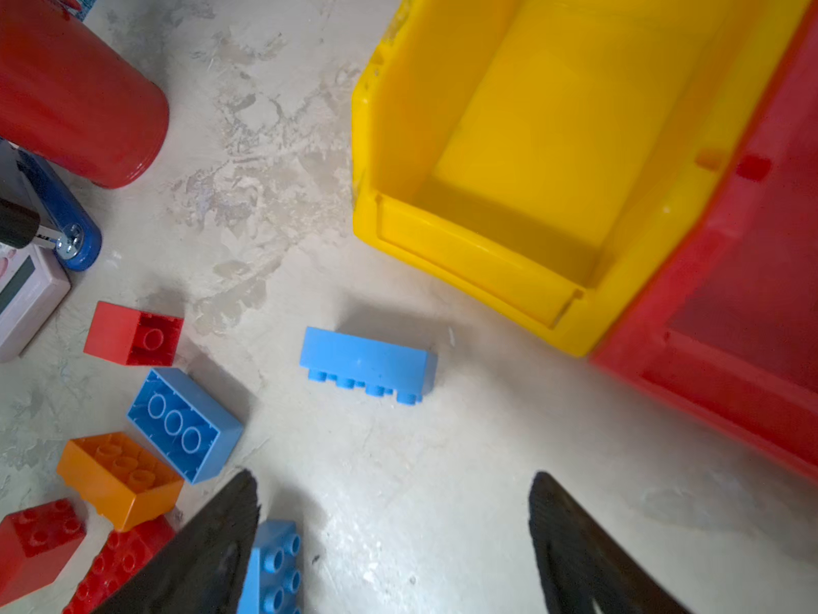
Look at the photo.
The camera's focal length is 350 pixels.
Of the yellow bin at (550, 122) and the light blue lego at (271, 587), which is closer to the fingertips on the gripper? -> light blue lego
Moving the yellow bin at (550, 122) toward the red open-front plastic bin at (751, 335): up or down, as seen in the picture? -> down
If the gripper wants to steer clear of the red open-front plastic bin at (751, 335), which way should it move laterally? -> left
Toward which side of the image, left or right, must the blue studded plastic brick at (175, 414) move to be horizontally centred? -> right
The direction from the yellow bin at (550, 122) to the blue studded plastic brick at (175, 414) in the image: down or up? -> down
